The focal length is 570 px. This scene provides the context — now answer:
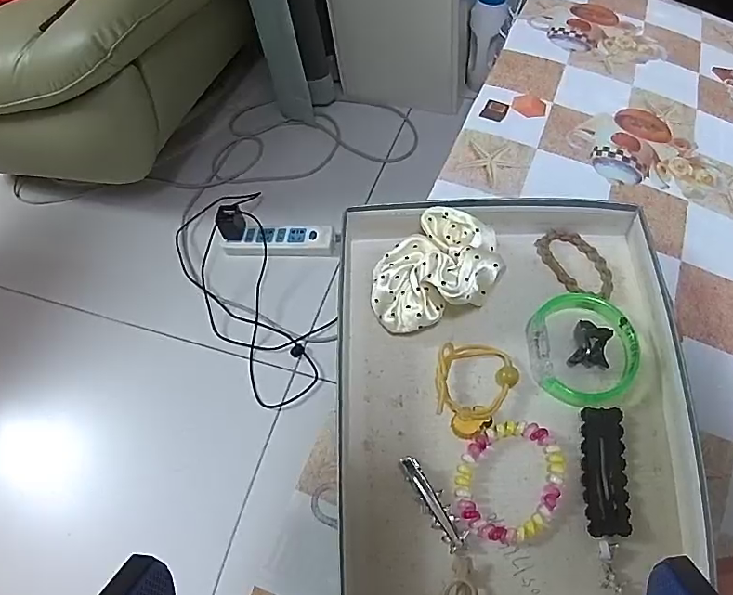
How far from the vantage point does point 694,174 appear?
0.430 meters

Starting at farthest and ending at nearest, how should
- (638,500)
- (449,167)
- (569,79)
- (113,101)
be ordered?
(113,101), (569,79), (449,167), (638,500)

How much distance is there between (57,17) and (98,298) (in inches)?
23.29

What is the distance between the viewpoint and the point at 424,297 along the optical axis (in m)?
0.349

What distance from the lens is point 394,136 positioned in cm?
125.1

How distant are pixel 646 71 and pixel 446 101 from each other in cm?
77.7

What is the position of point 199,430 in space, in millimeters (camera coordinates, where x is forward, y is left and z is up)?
(969, 300, -227)

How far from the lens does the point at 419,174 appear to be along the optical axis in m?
1.191

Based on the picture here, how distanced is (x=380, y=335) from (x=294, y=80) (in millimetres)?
960

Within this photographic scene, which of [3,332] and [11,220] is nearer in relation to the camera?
[3,332]

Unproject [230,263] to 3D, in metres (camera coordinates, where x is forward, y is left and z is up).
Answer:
(1.128, 0.271, 0.073)

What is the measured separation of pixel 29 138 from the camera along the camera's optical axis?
39.93 inches

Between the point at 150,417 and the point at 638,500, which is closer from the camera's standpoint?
the point at 638,500

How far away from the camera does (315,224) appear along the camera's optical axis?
115.3cm

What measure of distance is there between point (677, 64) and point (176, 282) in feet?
3.145

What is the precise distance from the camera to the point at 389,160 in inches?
47.92

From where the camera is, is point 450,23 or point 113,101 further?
point 450,23

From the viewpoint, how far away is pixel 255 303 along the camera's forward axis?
1077 millimetres

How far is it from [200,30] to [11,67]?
36.6 cm

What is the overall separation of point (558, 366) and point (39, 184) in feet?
4.789

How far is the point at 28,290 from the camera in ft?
3.873

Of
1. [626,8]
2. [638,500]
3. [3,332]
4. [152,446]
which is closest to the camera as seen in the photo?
[638,500]

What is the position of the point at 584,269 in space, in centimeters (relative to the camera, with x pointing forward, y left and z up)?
(39.0, -15.5, 2.3)
